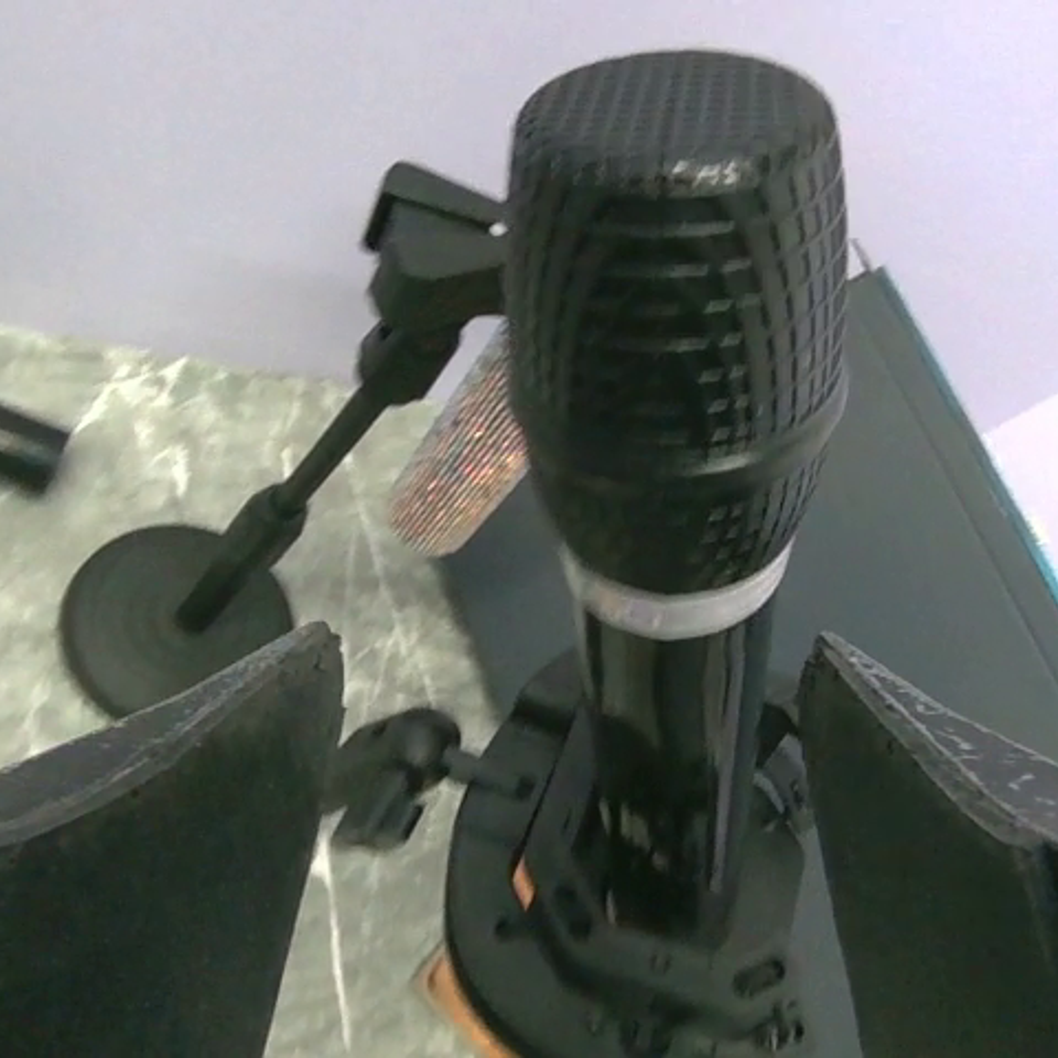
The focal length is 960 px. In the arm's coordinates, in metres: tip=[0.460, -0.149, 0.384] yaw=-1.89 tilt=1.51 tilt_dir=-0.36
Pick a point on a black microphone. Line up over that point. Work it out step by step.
Black microphone: pixel (673, 274)
Spot straight below the gripper: (571, 646)
Error right in the picture ≈ -0.030 m (measured parallel to the ground, though from here the point appears right of the landing spot)
Error up in the picture ≈ 0.007 m
Picture right, in the arm's axes = (cos(yaw), sin(yaw)) = (cos(-1.89), sin(-1.89)) = (-0.314, -0.949)
Picture up, in the arm's axes = (-sin(yaw), cos(yaw)) = (0.949, -0.314)
Move = error right × picture right + error up × picture up = -0.030 × (-0.314, -0.949) + 0.007 × (0.949, -0.314) = (0.016, 0.026) m
New position = tip + move = (0.460, -0.149) + (0.016, 0.026) = (0.476, -0.123) m
Length of the move = √(0.016² + 0.026²) = 0.031 m
Lined up already (within 0.02 m)? 0.031 ≥ 0.02, so no
